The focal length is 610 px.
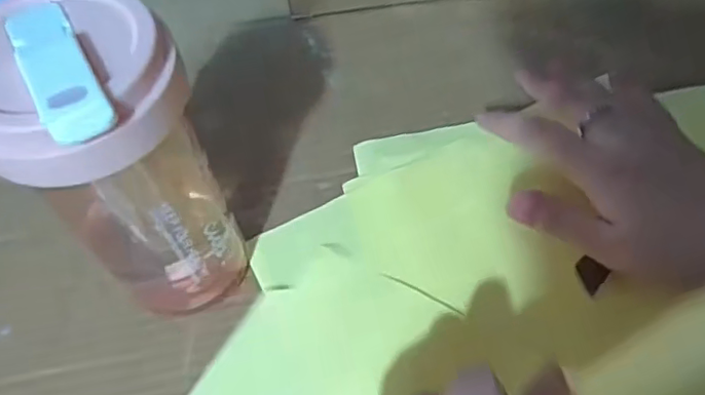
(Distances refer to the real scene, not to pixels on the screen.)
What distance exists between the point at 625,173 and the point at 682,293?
0.221ft

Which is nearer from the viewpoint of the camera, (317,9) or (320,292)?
(320,292)

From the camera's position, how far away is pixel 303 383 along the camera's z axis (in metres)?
0.323

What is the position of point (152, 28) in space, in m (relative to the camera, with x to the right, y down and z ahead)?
(-0.074, -0.064, 0.239)

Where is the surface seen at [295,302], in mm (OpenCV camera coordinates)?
(-31, 59, 348)

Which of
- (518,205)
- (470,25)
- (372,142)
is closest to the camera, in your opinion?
(518,205)

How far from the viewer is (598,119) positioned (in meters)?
0.334

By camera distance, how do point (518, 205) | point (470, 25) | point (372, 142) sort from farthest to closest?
point (470, 25) > point (372, 142) > point (518, 205)

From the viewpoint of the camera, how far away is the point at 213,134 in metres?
0.423

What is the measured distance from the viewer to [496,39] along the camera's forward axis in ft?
1.466

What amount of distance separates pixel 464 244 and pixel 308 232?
9.6 cm

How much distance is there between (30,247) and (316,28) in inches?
9.85

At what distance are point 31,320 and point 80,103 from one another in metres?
0.204

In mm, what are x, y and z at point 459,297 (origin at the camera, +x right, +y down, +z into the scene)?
(62, 57, 342)

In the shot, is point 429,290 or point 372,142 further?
point 372,142

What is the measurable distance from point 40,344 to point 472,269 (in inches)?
9.77

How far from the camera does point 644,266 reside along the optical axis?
298 millimetres

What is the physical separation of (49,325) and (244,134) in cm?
16.5

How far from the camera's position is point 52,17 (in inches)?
9.72

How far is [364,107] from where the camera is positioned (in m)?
0.433

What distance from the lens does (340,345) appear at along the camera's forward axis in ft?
1.094

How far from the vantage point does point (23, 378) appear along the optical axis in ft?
1.134
